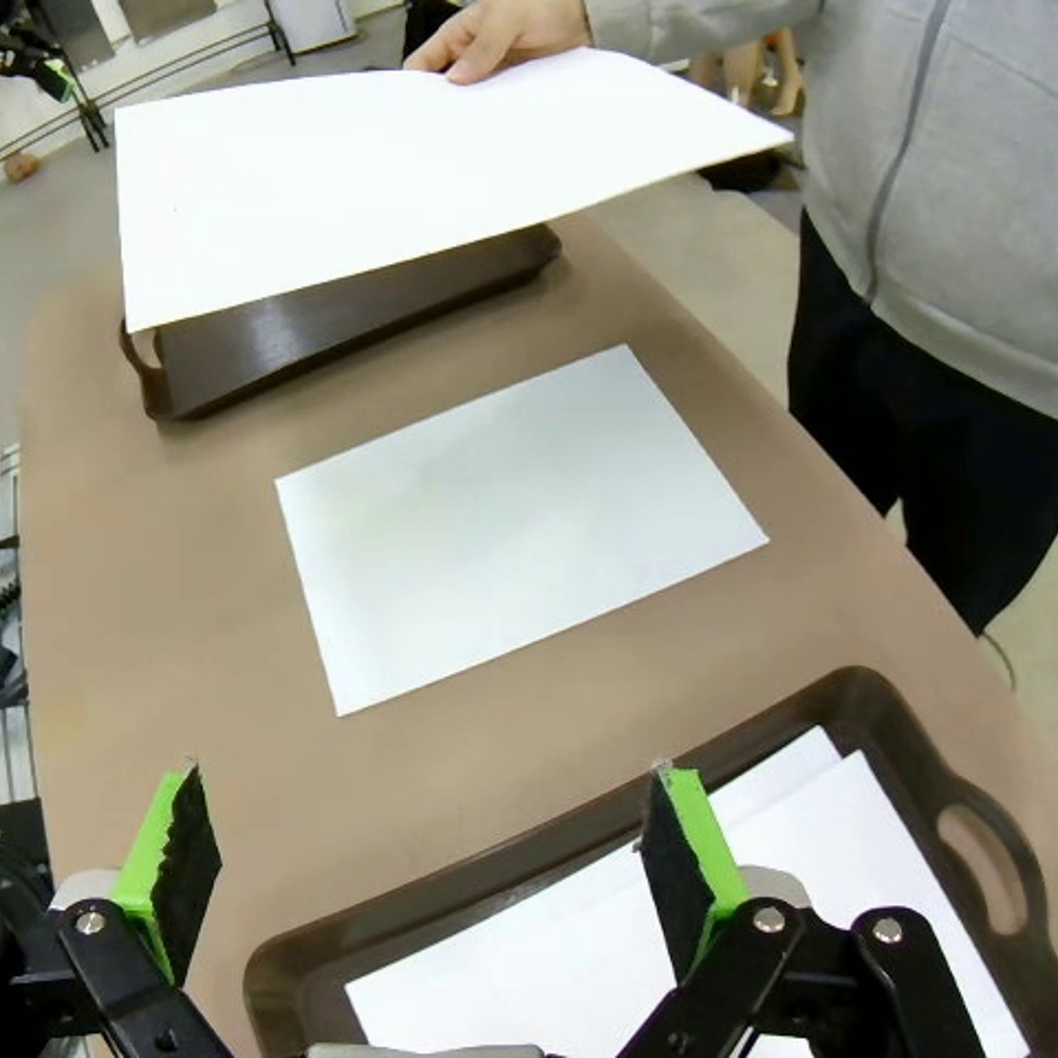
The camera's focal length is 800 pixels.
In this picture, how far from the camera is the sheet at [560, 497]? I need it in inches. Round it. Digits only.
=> 21
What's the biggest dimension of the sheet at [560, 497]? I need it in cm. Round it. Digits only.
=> 29
